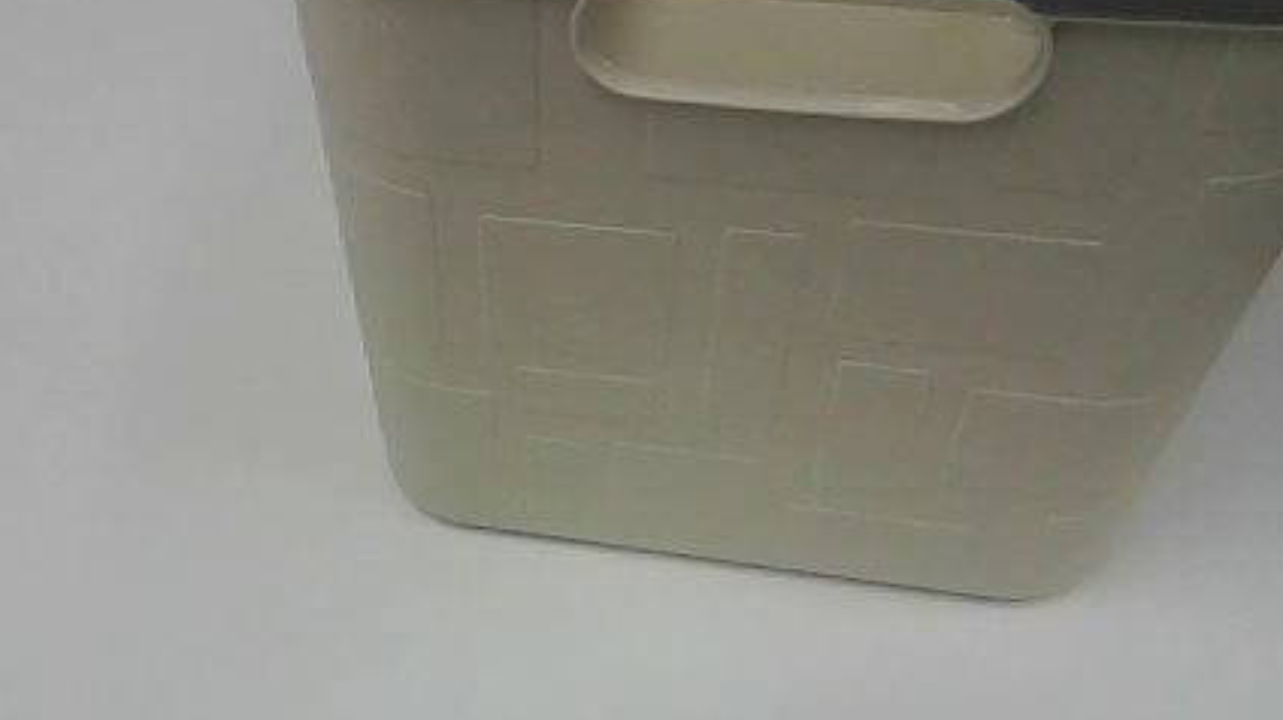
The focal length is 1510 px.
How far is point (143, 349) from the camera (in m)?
0.53
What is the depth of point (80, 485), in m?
0.49
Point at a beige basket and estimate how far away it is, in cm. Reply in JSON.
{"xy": [794, 270], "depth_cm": 35.2}
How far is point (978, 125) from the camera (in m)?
0.31
